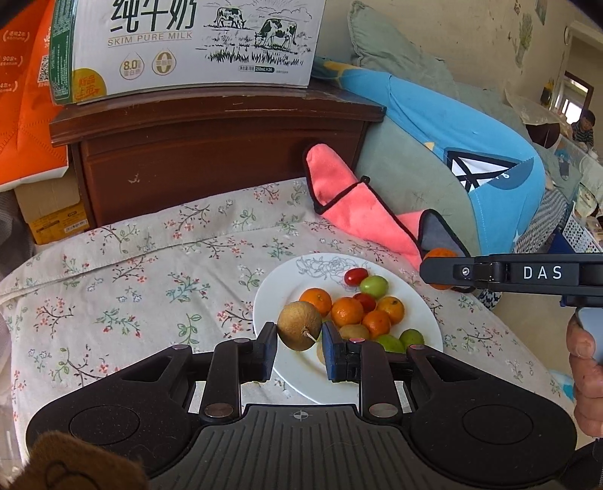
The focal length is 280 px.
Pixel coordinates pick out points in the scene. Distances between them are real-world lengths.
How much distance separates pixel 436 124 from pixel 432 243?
19.1cm

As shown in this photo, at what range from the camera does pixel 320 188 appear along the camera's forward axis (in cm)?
44.1

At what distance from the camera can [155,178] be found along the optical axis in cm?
31.5

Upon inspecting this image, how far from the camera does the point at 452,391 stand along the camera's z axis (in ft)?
0.206

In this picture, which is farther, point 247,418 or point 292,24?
point 292,24

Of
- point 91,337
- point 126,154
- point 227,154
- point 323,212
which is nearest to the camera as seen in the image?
point 91,337

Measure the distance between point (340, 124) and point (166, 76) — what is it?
0.283 metres

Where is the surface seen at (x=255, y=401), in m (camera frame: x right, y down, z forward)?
(-0.040, 0.120, 0.215)

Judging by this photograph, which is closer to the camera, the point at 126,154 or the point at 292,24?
the point at 126,154

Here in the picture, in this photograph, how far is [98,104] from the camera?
22.3cm

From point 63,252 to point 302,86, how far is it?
1.402 feet

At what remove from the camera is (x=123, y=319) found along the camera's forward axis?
0.241 meters

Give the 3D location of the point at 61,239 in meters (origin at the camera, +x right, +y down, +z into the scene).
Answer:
(-0.453, -0.040, 0.385)

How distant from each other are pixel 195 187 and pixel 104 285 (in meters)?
0.177

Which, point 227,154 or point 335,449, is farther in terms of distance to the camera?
point 227,154

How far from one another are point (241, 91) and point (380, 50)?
532 millimetres

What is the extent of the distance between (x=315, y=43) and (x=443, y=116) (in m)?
0.231

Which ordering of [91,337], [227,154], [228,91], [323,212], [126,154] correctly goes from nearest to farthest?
[91,337], [126,154], [228,91], [227,154], [323,212]

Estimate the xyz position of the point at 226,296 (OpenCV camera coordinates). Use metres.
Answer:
(-0.081, 0.038, 0.292)

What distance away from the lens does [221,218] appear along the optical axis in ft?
1.204

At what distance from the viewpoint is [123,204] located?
30.8cm

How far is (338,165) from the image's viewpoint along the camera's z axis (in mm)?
426

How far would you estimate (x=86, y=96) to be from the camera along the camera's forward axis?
0.222 m
